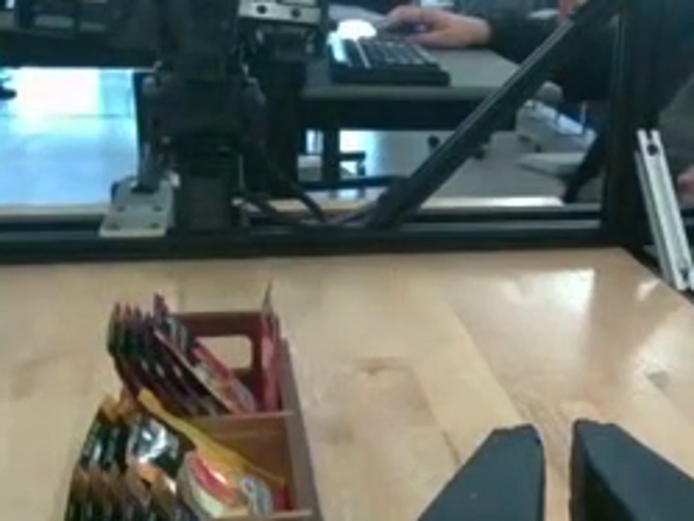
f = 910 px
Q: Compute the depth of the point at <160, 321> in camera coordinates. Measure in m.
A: 0.397
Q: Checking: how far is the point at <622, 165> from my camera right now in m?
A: 0.761
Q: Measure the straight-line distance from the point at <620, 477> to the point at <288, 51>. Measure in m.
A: 0.525
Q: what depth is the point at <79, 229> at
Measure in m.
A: 0.778
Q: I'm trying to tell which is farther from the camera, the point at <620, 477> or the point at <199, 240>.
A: point at <199, 240>
